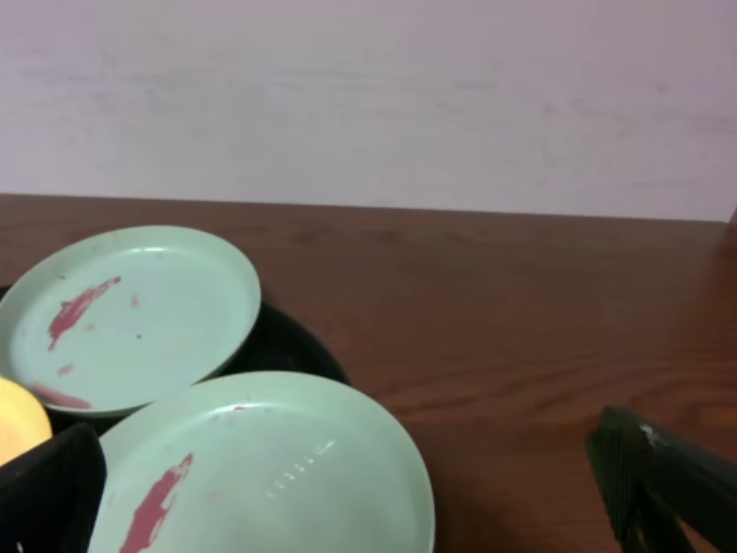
Need the farther of point 380,417 and point 594,148 from the camera. Answer: point 594,148
Please report the distance between the lens and point 535,412. Answer: roughly 0.330 m
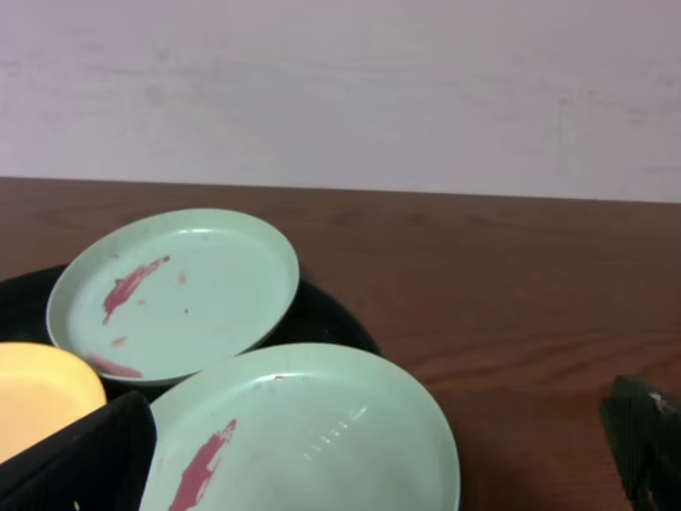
Need the farther of point 485,467 and point 144,183 from the camera. Answer: point 144,183
Please report the distance between the lens and point 16,97. Answer: roughly 0.542 m
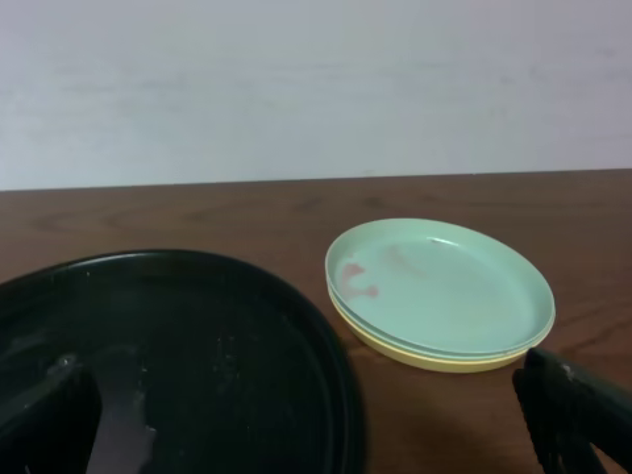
Please report the distance between the lens and point 317,29. Answer: roughly 0.524 m
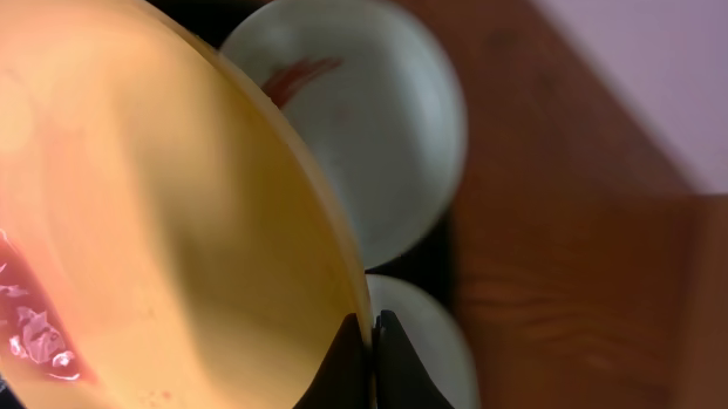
Please report the distance between the lens and point 333,150. Answer: roughly 0.265 m
